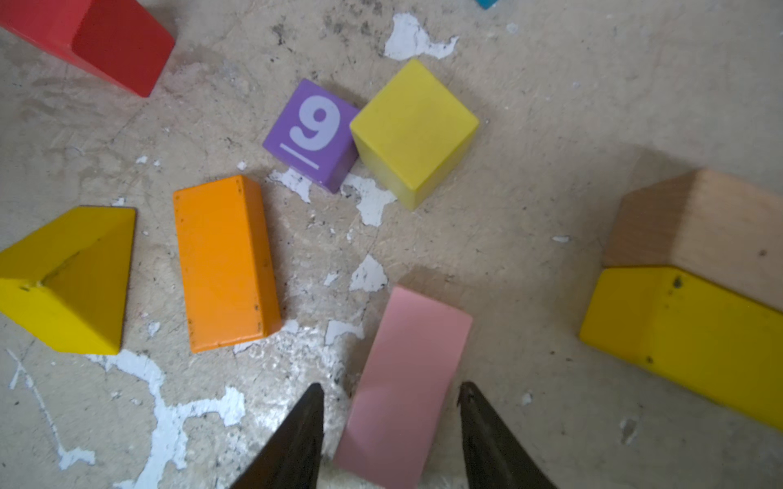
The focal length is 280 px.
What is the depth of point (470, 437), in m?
0.084
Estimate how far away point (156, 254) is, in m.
0.118
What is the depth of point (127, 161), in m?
0.122
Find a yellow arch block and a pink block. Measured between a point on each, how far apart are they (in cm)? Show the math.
Yellow arch block: pixel (664, 320), depth ≈ 7.9 cm
Pink block: pixel (384, 445), depth ≈ 9.3 cm
Gap in the image plane ≈ 9.2 cm
Depth gap = 9.3 − 7.9 = 1.4 cm
Straight-line distance = √(gap in the image plane² + depth gap²) = √(9.2² + 1.4²) = 9.3 cm
